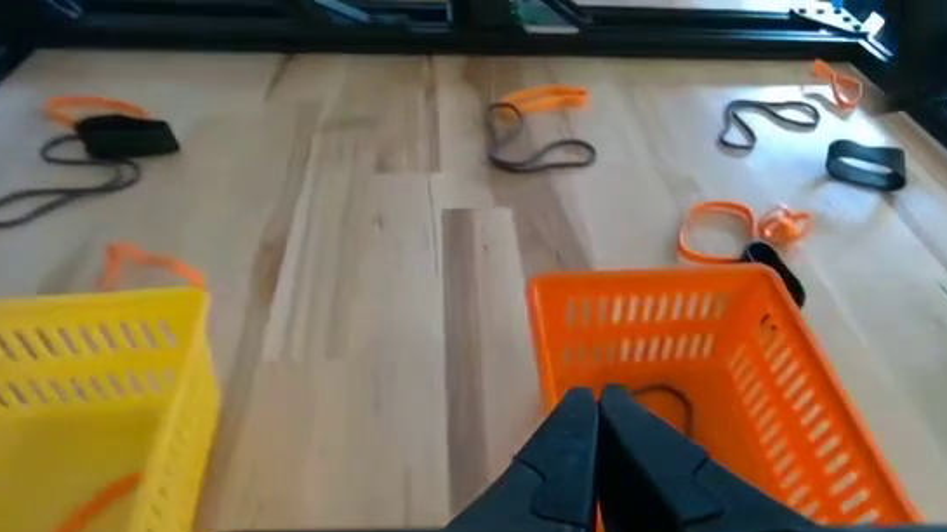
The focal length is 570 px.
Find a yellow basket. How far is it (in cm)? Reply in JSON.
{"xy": [98, 379], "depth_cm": 22.9}
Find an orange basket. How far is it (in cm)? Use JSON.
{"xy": [697, 331], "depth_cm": 26.7}
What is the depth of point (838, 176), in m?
0.412
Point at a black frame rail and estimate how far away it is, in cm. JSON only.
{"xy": [369, 26], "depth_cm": 47.6}
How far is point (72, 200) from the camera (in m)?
0.328
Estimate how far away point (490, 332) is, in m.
0.288
